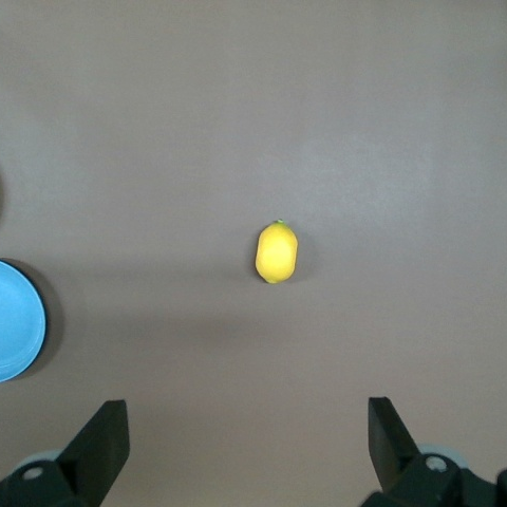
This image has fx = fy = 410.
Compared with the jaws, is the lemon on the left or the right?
right

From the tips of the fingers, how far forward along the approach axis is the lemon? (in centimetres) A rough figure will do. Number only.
41

